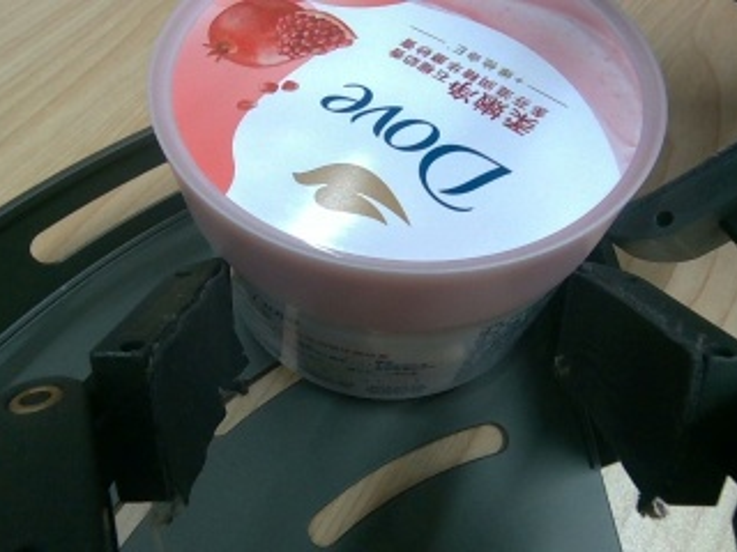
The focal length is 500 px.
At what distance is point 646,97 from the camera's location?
0.306 feet

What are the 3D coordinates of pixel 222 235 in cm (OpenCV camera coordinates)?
(-2.2, -0.6, 7.4)

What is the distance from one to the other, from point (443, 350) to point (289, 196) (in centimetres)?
4.1

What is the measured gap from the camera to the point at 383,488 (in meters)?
0.13

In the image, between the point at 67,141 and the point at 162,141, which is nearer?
the point at 162,141

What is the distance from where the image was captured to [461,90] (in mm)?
81

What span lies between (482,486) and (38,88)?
23.1 centimetres

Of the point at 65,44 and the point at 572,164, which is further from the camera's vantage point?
the point at 65,44

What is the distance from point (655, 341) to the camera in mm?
73

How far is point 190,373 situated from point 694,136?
0.20 meters

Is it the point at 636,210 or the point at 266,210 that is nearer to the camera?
the point at 266,210

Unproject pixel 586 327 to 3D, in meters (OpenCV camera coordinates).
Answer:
(0.038, 0.009, 0.089)

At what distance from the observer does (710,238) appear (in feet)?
0.35

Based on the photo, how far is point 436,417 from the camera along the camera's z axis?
0.14 metres

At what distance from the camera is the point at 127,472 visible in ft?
0.22

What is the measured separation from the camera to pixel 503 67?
0.285 ft

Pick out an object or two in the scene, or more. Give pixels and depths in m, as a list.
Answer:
- dark slotted plate (418,484): 0.129 m
- jar (406,139): 0.075 m

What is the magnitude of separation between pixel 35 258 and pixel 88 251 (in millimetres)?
15
